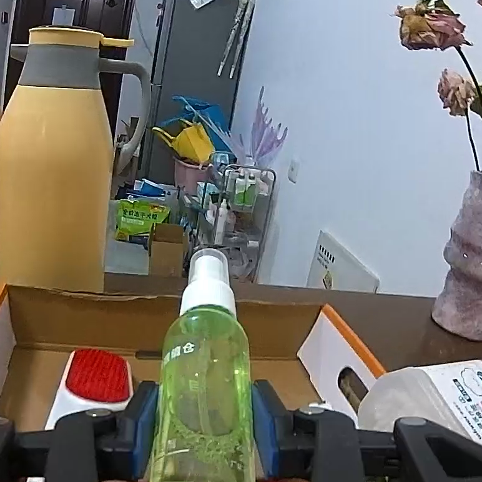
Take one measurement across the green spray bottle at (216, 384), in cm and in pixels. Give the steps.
True span: about 2.8 cm
Opposite edges: (159, 384), (251, 384)
Span in pixels = 251 - 159 = 92 px
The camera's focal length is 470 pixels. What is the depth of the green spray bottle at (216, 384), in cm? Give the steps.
Depth = focal length * true span / span in pixels = 470 * 2.8 / 92 = 14.3 cm
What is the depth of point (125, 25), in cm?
400.6
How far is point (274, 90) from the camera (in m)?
2.219
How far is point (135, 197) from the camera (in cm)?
289.5
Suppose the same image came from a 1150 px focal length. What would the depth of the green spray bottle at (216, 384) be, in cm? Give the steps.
Depth = focal length * true span / span in pixels = 1150 * 2.8 / 92 = 35.0 cm
